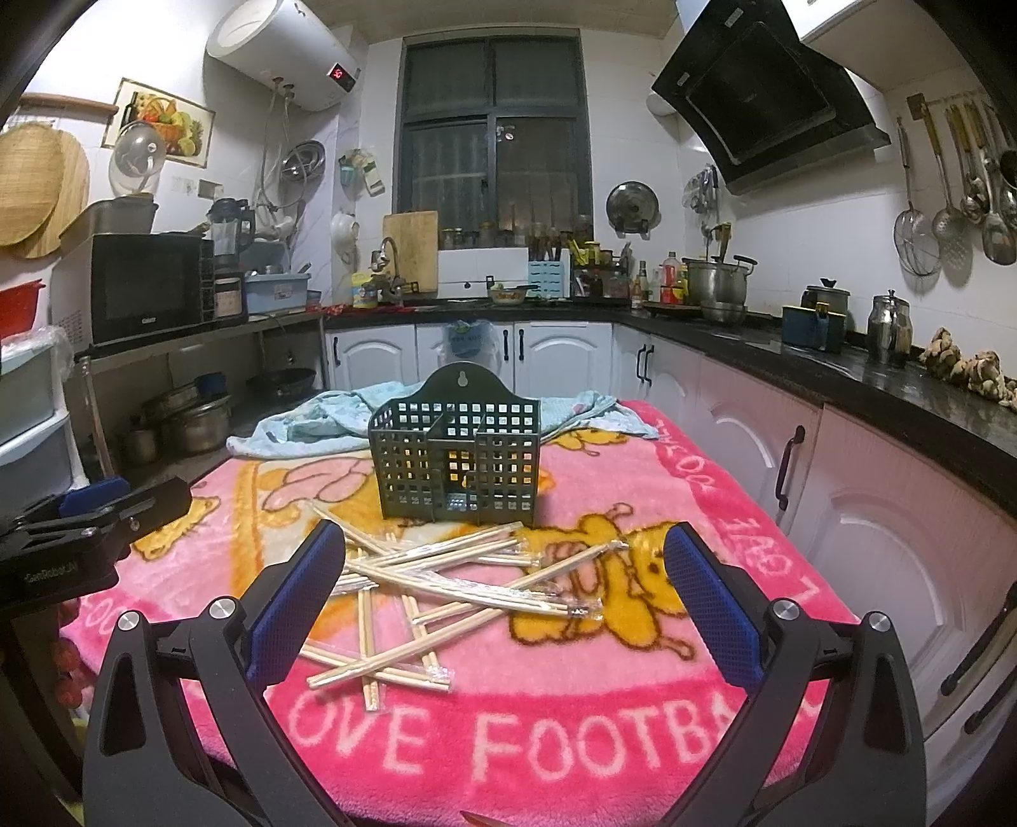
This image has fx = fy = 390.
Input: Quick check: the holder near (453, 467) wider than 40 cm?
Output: no
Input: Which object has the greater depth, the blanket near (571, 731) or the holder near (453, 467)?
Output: holder
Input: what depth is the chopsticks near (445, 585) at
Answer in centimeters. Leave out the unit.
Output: 30.2
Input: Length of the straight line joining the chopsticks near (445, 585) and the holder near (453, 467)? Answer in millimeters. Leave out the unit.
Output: 145
